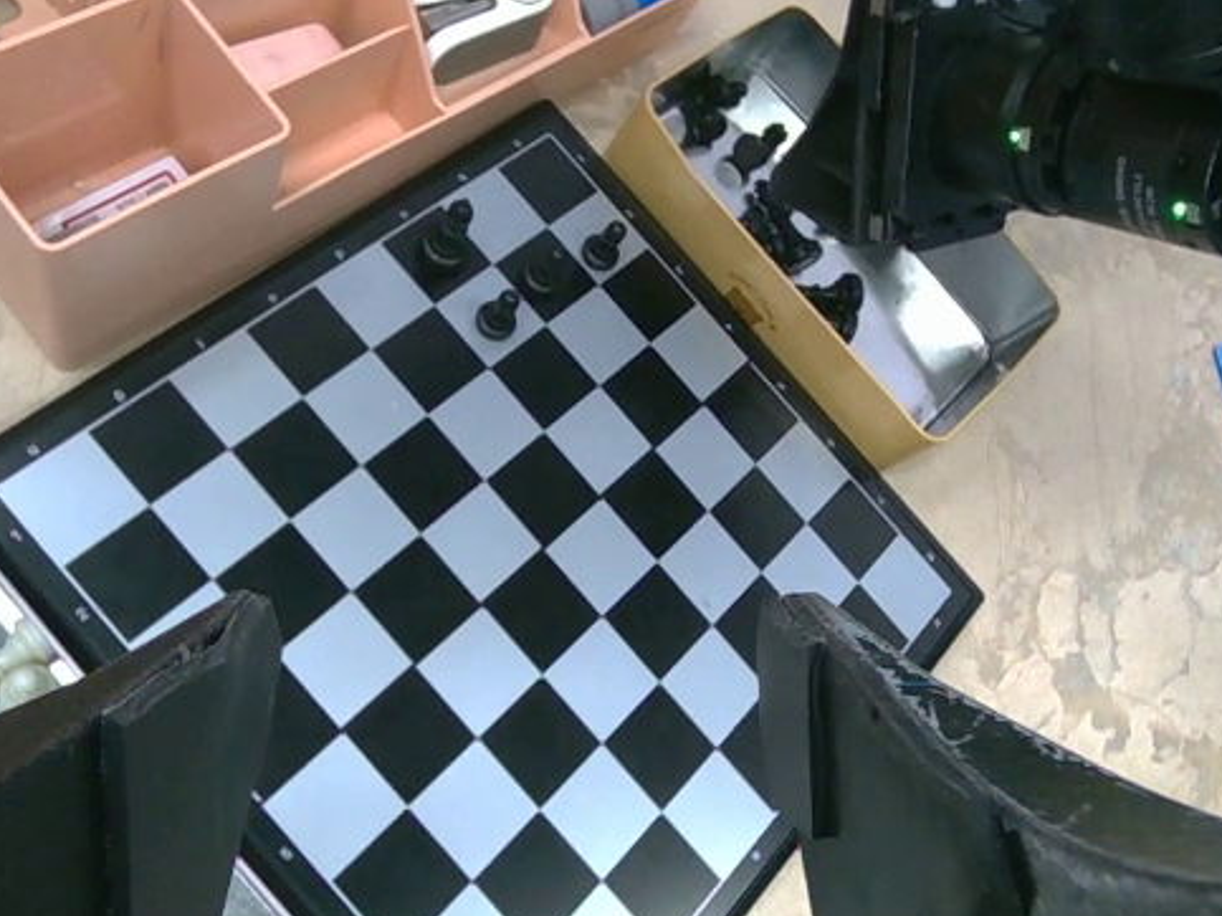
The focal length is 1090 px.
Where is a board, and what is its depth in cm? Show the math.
Location: (522, 512)
Opposite edges: (240, 292), (755, 893)
Span in pixels = √((755 − 240)² + (893 − 292)²) = 791 px
Actual span ≈ 27.8 cm
Distance = focal length × actual span ÷ span in pixels = 1090 × 27.8 ÷ 791 = 38.3 cm
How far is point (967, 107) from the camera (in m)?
0.357
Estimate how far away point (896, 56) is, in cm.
36.5
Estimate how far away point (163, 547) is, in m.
0.346
